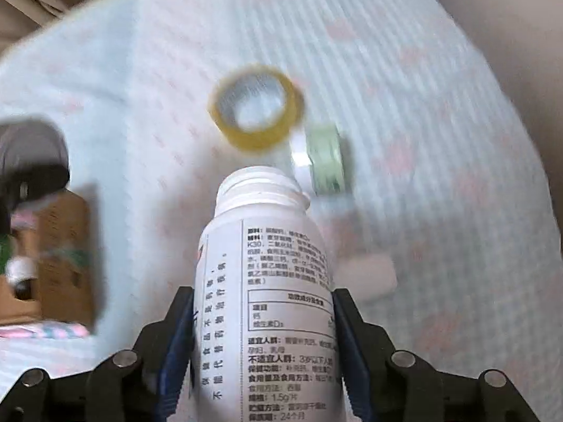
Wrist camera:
**A robot reported the white bottle @ (267, 386) as the less distant object compared with the yellow tape roll. Was that report accurate?**
yes

**From which side should air be blown at the cardboard box @ (56, 250) to move it away from the photo's middle, right or left?**
right

**Would it be wrong to say the part of the cardboard box @ (56, 250) is in the right half of the picture?**
yes

**A time-of-flight sensor at the camera times light round trips. Which gives the longer round trip: the yellow tape roll or the white bottle @ (267, 386)?**
the yellow tape roll

